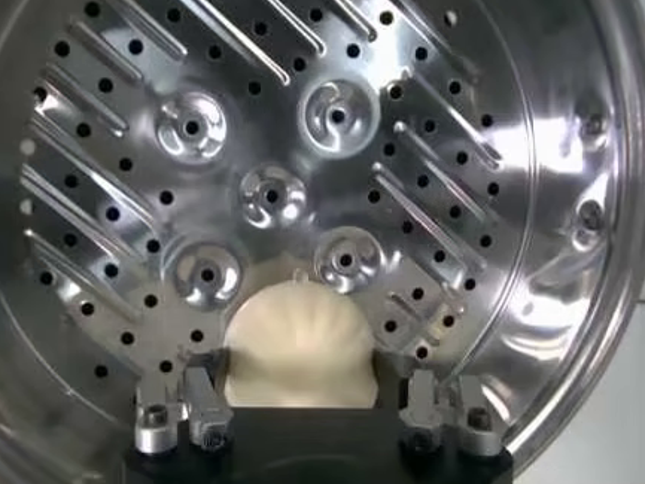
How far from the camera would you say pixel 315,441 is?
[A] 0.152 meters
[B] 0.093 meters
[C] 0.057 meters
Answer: A
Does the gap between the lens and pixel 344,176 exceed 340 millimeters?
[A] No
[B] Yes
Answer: A
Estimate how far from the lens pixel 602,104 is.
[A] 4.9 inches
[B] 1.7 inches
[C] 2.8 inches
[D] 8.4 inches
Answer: D
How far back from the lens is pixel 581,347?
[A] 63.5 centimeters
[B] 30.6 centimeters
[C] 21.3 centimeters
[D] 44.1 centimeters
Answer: C
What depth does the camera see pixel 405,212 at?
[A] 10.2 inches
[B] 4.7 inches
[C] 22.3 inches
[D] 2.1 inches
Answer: A
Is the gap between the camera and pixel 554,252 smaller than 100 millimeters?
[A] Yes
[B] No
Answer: B
